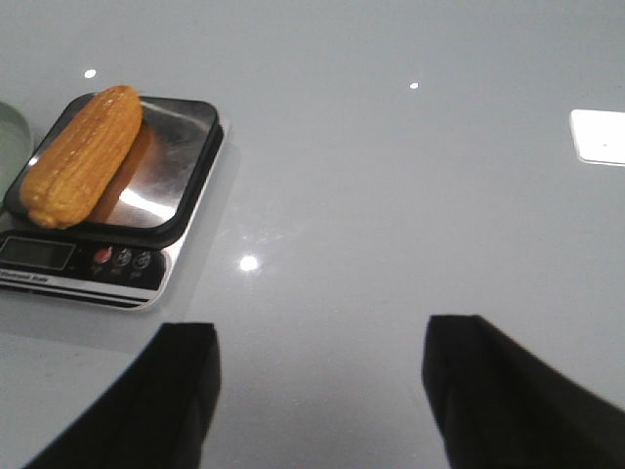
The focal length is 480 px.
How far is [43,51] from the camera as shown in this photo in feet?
1.796

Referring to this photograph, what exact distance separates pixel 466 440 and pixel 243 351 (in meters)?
0.252

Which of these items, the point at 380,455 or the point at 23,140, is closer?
the point at 380,455

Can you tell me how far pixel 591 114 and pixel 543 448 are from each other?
455mm

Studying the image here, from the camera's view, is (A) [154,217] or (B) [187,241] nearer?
(A) [154,217]

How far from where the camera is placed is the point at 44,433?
298mm

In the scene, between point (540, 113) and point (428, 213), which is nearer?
point (428, 213)

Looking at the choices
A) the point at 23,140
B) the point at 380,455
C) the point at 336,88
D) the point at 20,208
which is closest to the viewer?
the point at 380,455

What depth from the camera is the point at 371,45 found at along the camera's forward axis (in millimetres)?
530

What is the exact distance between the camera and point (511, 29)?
1.759ft

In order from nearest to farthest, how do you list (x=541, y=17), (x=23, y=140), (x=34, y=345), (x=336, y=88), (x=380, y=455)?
1. (x=380, y=455)
2. (x=34, y=345)
3. (x=23, y=140)
4. (x=336, y=88)
5. (x=541, y=17)

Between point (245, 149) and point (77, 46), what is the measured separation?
26.8 centimetres

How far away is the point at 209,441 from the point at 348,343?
10.5 cm

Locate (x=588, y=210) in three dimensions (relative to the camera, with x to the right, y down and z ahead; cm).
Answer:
(22.0, -1.0, 38.3)

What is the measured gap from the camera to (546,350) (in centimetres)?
31.7

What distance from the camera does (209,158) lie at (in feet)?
1.285

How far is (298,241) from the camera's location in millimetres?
375

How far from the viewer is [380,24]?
0.553 m

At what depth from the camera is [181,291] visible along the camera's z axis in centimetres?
35.1

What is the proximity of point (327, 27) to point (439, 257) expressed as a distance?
1.066 ft

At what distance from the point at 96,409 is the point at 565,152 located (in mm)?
436

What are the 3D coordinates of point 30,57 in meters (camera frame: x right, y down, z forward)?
(-0.311, -0.185, 0.541)

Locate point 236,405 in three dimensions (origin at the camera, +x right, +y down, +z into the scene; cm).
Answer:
(-4.6, 11.4, 30.3)
